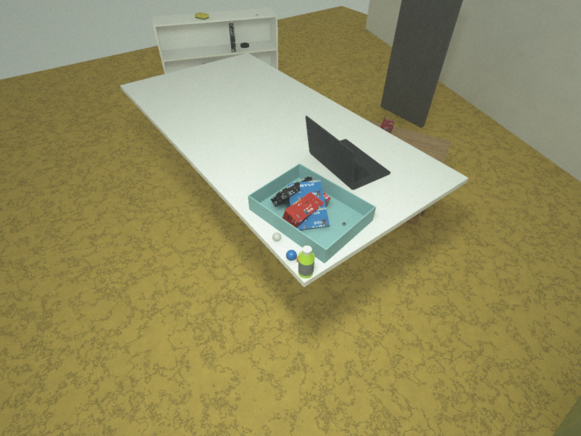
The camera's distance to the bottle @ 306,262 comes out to 1.15 meters.
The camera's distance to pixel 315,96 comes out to 2.17 meters.
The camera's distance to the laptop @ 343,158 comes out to 1.46 meters.
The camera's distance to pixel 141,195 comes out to 2.68 meters.
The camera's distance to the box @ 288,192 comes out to 1.37 meters.
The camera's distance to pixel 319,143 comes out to 1.59 meters.
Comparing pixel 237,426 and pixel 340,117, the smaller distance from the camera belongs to pixel 237,426.
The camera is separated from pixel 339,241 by 1.25 meters.
